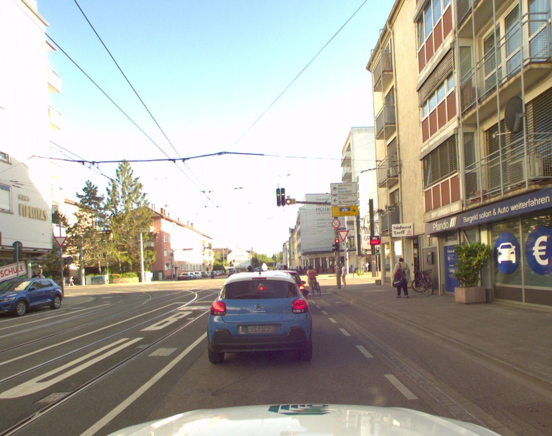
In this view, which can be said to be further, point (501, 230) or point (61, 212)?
point (61, 212)

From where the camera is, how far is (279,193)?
23.6 m

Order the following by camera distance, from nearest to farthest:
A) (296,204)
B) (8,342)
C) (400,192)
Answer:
(8,342), (400,192), (296,204)

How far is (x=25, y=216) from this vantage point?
2270 cm

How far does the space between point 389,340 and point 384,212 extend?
1497cm

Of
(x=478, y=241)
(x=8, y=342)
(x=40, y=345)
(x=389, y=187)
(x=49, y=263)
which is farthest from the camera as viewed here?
(x=49, y=263)

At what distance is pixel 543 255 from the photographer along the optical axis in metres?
8.79

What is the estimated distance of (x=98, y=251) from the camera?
69.9 m

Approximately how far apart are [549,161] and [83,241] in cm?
6150

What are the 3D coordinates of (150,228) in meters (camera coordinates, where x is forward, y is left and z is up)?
(62.09, 20.67, -2.03)

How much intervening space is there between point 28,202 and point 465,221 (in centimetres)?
2390

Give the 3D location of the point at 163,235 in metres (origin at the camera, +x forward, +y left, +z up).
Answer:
(72.03, 21.42, -3.61)

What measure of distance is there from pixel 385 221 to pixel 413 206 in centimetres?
277

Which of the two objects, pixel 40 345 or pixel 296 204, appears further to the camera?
pixel 296 204

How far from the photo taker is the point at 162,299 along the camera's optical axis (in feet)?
65.8

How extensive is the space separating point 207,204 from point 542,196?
55.0 feet

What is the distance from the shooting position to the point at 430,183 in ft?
45.3

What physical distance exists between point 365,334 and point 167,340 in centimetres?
440

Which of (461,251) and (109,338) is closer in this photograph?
(109,338)

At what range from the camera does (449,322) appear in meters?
7.96

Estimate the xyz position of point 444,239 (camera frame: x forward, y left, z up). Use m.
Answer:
(14.26, -6.73, -0.87)

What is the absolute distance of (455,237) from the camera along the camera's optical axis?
14.3 meters

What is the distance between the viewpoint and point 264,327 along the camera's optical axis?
5479mm
